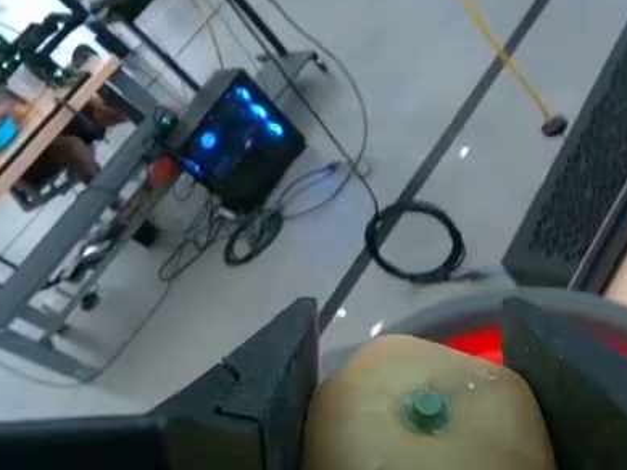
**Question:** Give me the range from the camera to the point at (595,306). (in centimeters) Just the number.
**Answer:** 17.5

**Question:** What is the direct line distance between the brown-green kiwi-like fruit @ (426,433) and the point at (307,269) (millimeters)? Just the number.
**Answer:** 1973

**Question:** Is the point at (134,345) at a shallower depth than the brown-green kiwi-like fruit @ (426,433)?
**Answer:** No.

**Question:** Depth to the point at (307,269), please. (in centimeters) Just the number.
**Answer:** 204.4

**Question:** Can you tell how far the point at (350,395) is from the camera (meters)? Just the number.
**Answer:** 0.080

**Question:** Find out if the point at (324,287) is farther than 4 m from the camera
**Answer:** No.

